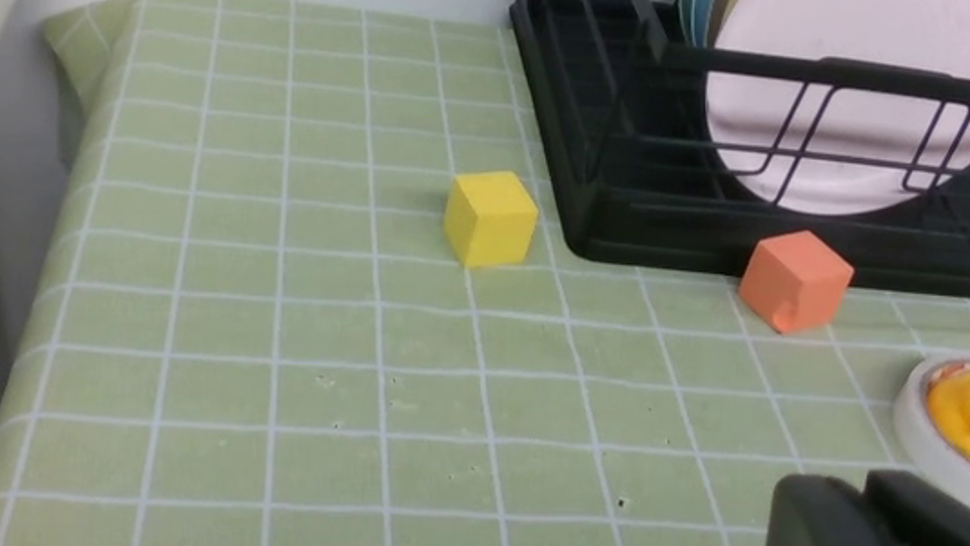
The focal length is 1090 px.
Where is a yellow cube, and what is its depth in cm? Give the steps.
Pixel: (490, 222)
Endpoints: (491, 173), (491, 265)
Apparent size = 265 - 173 = 92 px
Physical size: about 5.1 cm
Distance from the camera = focal length * physical size / apparent size = 1090 * 5.1 / 92 = 60.4 cm
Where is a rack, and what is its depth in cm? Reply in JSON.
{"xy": [642, 185], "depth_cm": 63.5}
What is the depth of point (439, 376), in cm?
52.6
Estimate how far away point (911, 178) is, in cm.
64.9
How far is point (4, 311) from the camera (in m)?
1.009
